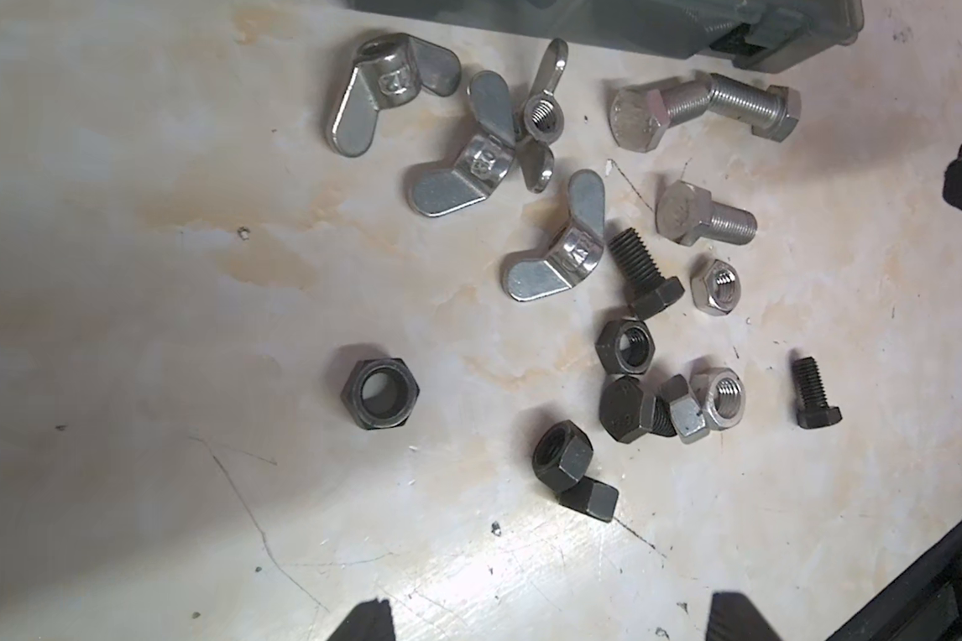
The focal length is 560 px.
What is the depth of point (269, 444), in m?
0.167
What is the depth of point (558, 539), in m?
0.211
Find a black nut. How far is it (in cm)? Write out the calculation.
Location: (379, 392)
Edges: (342, 393), (418, 393)
Apparent size = 418 − 342 = 76 px
Physical size ≈ 2.3 cm
Depth = focal length × physical size / apparent size = 560 × 2.3 / 76 = 16.9 cm
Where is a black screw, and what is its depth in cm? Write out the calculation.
Location: (658, 290)
Edges: (618, 234), (664, 309)
Apparent size = √((664 − 618)² + (309 − 234)²) = 88 px
Physical size ≈ 3.4 cm
Depth = focal length × physical size / apparent size = 560 × 3.4 / 88 = 21.6 cm
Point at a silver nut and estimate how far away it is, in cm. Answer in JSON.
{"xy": [714, 284], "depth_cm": 26.2}
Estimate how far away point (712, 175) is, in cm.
26.9
